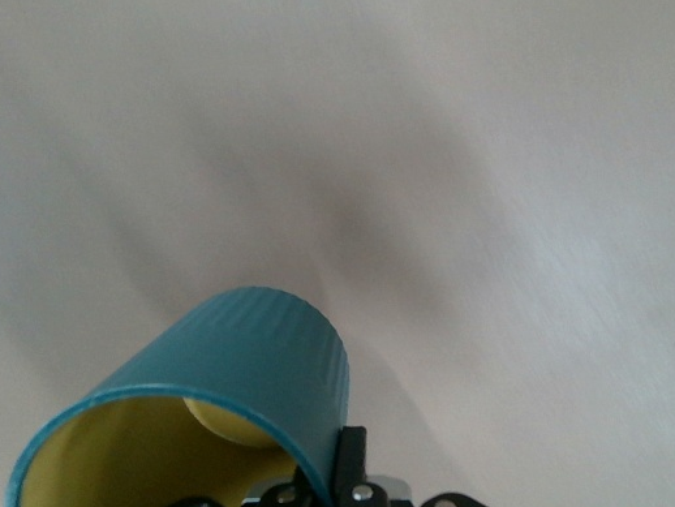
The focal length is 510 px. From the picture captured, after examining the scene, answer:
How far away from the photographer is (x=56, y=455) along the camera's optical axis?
14.2cm

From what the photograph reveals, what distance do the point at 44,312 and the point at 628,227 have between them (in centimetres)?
31.1

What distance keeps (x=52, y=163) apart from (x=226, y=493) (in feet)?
0.655

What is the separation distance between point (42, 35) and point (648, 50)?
0.294 metres

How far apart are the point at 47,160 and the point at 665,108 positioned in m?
0.307

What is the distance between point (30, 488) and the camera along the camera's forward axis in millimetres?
134

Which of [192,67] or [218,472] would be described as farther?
[192,67]

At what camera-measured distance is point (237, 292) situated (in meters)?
0.191

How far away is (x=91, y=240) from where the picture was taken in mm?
282

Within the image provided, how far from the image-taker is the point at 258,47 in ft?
0.816

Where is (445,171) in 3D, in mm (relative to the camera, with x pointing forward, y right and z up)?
(237, 51, 39)

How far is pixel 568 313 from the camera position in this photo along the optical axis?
23.2cm

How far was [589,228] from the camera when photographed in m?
0.226

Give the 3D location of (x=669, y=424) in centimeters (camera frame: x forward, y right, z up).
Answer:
(22.8, 15.9, -8.2)

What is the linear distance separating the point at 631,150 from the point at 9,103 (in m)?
0.315

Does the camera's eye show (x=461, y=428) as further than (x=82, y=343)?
No

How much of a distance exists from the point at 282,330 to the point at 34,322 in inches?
8.19

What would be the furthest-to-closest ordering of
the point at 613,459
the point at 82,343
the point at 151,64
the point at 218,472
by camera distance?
the point at 82,343 → the point at 151,64 → the point at 613,459 → the point at 218,472

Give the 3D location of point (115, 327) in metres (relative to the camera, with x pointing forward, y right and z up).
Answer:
(0.286, -0.123, -0.041)

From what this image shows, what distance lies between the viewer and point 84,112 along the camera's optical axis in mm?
273

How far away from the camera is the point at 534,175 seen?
8.99 inches

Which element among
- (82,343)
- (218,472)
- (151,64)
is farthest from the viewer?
(82,343)
